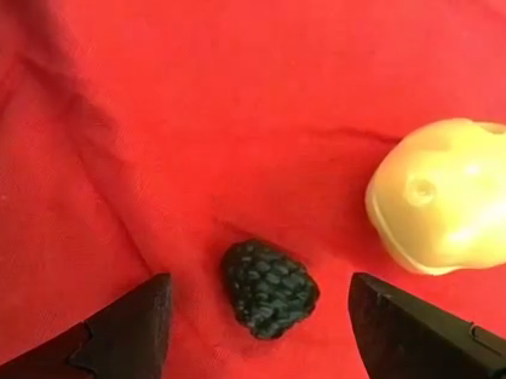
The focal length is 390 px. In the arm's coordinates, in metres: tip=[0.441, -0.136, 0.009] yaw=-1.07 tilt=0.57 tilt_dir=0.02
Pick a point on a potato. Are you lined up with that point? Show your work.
Potato: pixel (464, 195)
Where the gripper would land: (246, 290)
Gap right in the picture ≈ 0.051 m
Gap up in the picture ≈ 0.025 m
Picture right, in the arm's axes = (cos(yaw), sin(yaw)) = (cos(-1.07), sin(-1.07)) = (0.480, -0.877)
Picture up, in the arm's axes = (-sin(yaw), cos(yaw)) = (0.877, 0.480)
Move = gap right × picture right + gap up × picture up = 0.051 × (0.480, -0.877) + 0.025 × (0.877, 0.480) = (0.046, -0.033) m
New position = tip + move = (0.441, -0.136) + (0.046, -0.033) = (0.487, -0.169) m
Length of the move = √(0.046² + (-0.033)²) = 0.057 m
Lined up (within 0.02 m)? 0.057 ≥ 0.02, so no
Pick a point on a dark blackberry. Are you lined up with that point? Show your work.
Dark blackberry: pixel (270, 287)
Where the gripper would land: (246, 290)
Gap right in the picture ≈ 0.007 m
Gap up in the picture ≈ 0.001 m
Picture right, in the arm's axes = (cos(yaw), sin(yaw)) = (cos(-1.07), sin(-1.07)) = (0.480, -0.877)
Picture up, in the arm's axes = (-sin(yaw), cos(yaw)) = (0.877, 0.480)
Move = gap right × picture right + gap up × picture up = 0.007 × (0.480, -0.877) + 0.001 × (0.877, 0.480) = (0.004, -0.006) m
New position = tip + move = (0.441, -0.136) + (0.004, -0.006) = (0.445, -0.142) m
Length of the move = √(0.004² + (-0.006)²) = 0.007 m
Lined up (within 0.02 m)? 0.007 < 0.02, so yes
